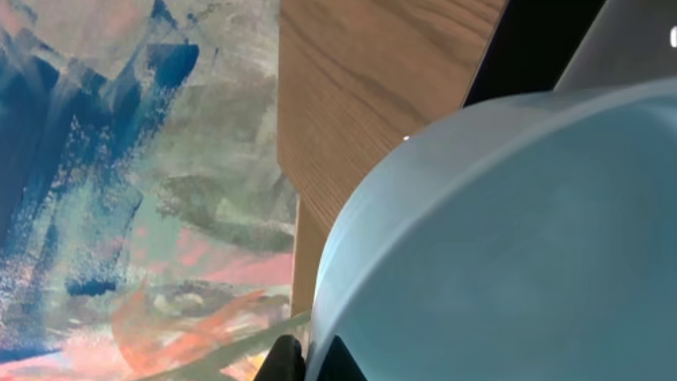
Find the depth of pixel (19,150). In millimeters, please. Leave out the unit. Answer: 424
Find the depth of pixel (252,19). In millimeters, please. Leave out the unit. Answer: 460
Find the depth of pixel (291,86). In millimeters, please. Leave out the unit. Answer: 470
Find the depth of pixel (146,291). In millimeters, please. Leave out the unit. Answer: 634
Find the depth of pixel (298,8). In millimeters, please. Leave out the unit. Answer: 412
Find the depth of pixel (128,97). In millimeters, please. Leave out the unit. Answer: 446
